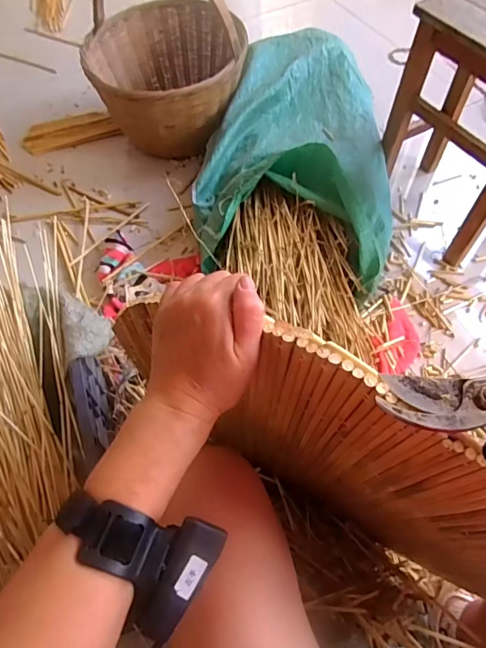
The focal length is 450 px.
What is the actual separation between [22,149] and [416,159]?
43.77 inches

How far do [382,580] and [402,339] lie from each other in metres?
0.51

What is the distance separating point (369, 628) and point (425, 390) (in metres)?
0.49

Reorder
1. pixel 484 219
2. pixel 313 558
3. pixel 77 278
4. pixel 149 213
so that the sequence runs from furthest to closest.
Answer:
pixel 149 213, pixel 77 278, pixel 484 219, pixel 313 558

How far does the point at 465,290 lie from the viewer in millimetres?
1089

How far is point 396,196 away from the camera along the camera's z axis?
1268mm

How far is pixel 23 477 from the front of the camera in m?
0.66

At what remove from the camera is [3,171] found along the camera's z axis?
1.31 meters

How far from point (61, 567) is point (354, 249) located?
2.830 ft

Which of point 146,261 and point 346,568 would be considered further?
point 146,261

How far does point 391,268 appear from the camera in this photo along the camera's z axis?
3.694 ft

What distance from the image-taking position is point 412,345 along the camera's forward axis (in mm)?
993

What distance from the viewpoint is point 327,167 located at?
95.9 centimetres

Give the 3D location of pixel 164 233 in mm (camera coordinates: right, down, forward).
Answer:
(-199, -228, 1177)

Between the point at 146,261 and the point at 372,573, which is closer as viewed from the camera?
the point at 372,573

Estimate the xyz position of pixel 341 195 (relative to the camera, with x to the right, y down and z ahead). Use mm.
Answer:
(207, -267, 963)

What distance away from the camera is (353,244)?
0.98 m

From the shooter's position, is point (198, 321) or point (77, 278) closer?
point (198, 321)

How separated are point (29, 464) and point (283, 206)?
71.3 cm

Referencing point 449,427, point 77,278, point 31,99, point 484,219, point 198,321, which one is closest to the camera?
point 449,427

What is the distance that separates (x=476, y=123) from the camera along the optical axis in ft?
4.88

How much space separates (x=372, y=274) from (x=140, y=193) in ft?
2.27

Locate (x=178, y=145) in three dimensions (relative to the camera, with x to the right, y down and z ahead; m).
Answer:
(-0.172, -0.475, 1.248)
